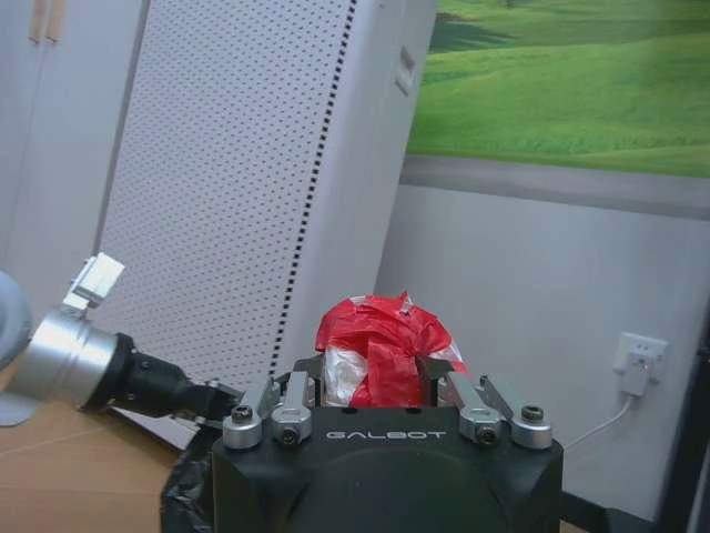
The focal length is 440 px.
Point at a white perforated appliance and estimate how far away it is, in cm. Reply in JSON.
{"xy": [270, 110], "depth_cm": 74.2}
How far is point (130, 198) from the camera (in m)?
0.91
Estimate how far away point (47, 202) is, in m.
1.11
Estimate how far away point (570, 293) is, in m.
0.97
